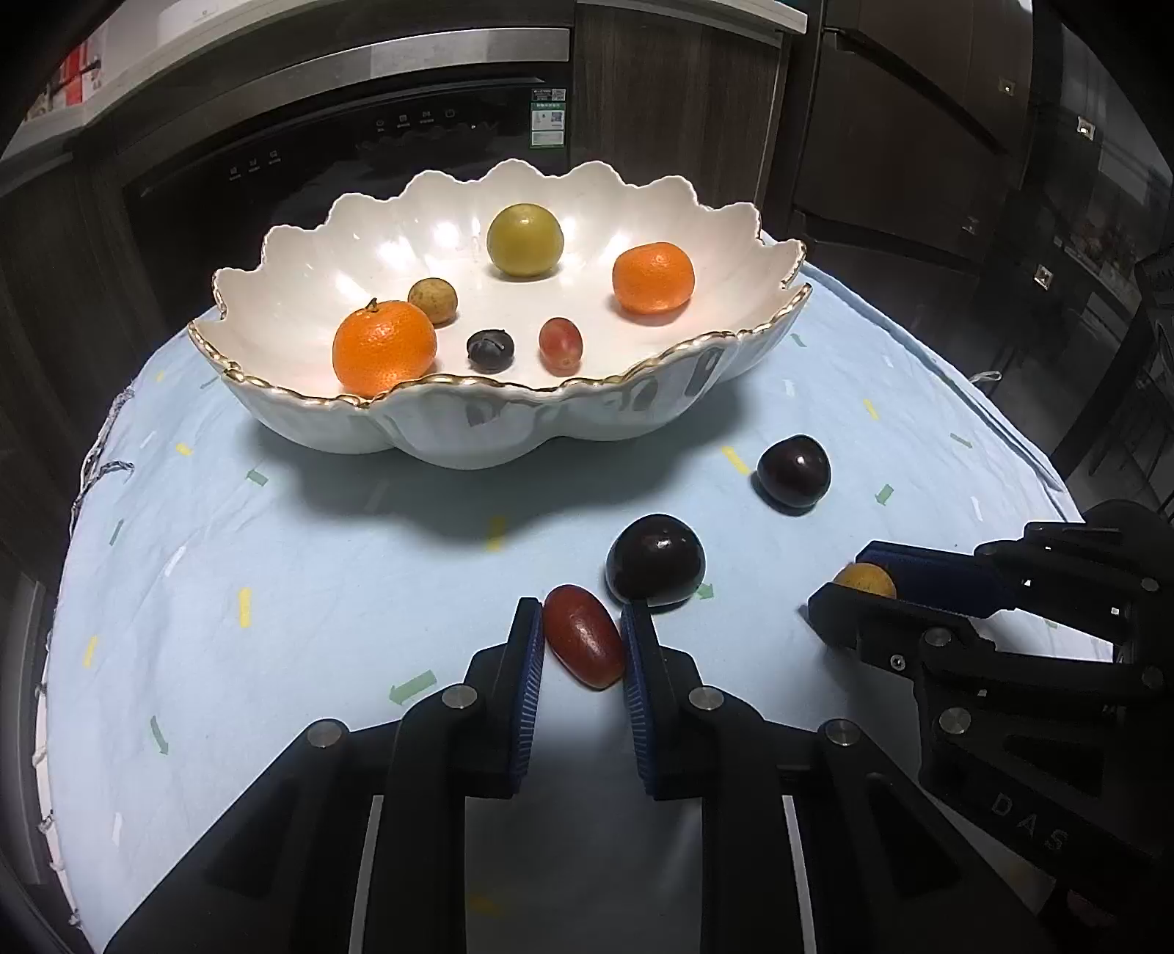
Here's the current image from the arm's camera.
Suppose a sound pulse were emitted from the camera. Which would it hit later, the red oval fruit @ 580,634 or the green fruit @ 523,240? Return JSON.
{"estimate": "the green fruit"}

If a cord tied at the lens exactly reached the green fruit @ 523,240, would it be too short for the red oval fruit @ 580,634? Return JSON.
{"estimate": "no"}

